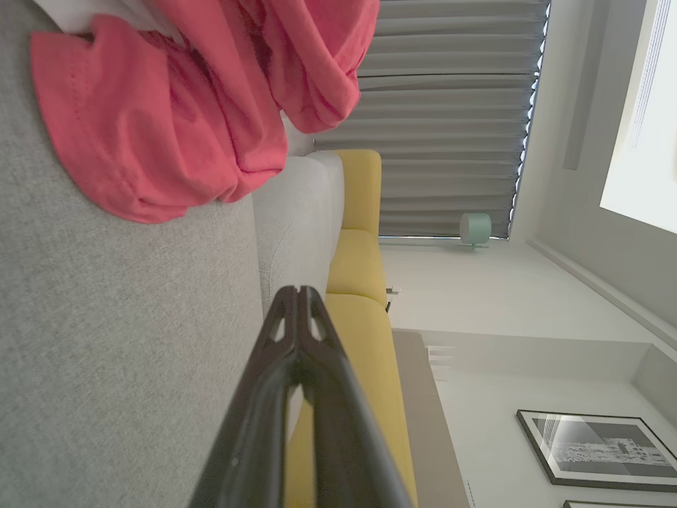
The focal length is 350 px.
[INFO] lens-to-point at (646, 105) distance: 2.6m
[INFO] lens-to-yellow sofa located at (362, 317) distance: 1.6m
[INFO] lens-to-point at (65, 251) distance: 0.1m
[INFO] lens-to-point at (390, 22) distance: 3.2m
[INFO] lens-to-point at (453, 152) distance: 3.6m
[INFO] lens-to-point at (522, 75) distance: 3.3m
[INFO] the point at (369, 71) distance from lens: 3.3m
